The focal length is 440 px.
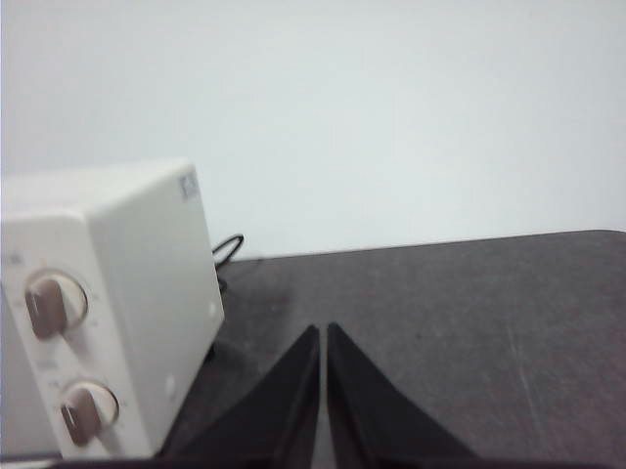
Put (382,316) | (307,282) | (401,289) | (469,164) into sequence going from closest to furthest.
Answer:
1. (382,316)
2. (401,289)
3. (307,282)
4. (469,164)

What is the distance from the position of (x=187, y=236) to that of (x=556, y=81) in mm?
585

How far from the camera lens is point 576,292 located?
52.3 cm

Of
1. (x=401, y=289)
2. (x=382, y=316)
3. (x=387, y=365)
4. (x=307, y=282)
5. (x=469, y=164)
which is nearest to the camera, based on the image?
(x=387, y=365)

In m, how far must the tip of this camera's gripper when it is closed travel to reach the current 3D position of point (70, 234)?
0.196

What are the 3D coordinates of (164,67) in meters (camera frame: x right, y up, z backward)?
(-0.238, 0.252, -0.675)

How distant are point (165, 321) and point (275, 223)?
42.1cm

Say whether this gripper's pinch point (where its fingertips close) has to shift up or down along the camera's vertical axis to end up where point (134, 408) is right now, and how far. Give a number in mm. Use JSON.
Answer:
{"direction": "down", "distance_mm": 85}

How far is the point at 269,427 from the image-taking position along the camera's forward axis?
7.4cm

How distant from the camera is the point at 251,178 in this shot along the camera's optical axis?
72.5 centimetres

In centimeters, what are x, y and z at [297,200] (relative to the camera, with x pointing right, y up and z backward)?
(-3.8, 5.4, -73.5)

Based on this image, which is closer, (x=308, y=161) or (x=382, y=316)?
(x=382, y=316)

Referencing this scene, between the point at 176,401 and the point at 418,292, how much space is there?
1.085 feet

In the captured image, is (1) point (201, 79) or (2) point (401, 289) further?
(1) point (201, 79)

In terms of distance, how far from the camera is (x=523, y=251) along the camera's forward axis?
0.666 metres

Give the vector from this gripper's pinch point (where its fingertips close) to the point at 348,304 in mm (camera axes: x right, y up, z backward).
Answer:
(34, -61, -436)

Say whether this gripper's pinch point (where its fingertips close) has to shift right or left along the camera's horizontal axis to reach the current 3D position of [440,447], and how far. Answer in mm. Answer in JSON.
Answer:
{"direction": "right", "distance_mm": 17}

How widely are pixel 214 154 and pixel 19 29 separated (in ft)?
1.119

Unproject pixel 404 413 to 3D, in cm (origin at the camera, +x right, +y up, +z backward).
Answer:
(1.5, -3.2, -7.7)

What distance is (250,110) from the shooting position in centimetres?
69.1

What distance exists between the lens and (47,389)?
28.6 centimetres

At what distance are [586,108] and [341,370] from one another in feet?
2.413

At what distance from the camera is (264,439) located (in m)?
0.071

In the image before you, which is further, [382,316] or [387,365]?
[382,316]

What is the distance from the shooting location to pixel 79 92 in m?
0.691

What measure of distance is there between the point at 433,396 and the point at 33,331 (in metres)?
0.299

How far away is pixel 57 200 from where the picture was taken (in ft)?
0.943
